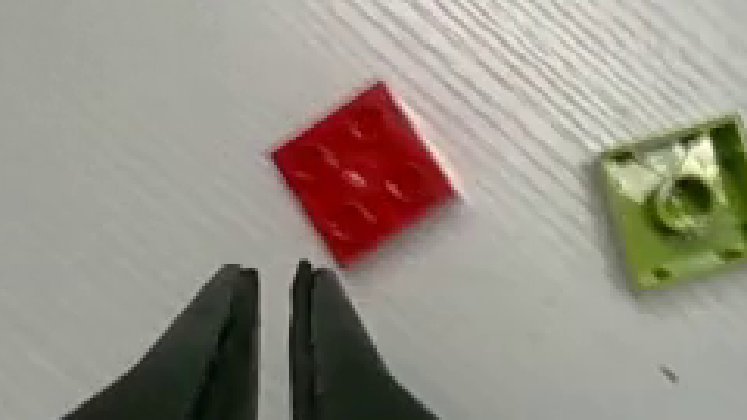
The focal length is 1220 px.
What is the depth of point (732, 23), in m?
0.29
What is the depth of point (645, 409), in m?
0.28
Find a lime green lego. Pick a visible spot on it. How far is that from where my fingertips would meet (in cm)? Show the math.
Where the fingertips would meet: at (275, 294), depth ≈ 14.9 cm
Lime green lego: at (683, 194), depth ≈ 27.3 cm
Forward = object depth - fingertip depth = 27.3 - 14.9 = 12.4 cm
Right of the fingertips ≈ 8.6 cm
Down from the fingertips ≈ -0.8 cm
Distance = √(forward² + right² + down²) = √(12.4² + 8.6² + (-0.8)²) = 15.1 cm
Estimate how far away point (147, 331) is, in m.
0.30
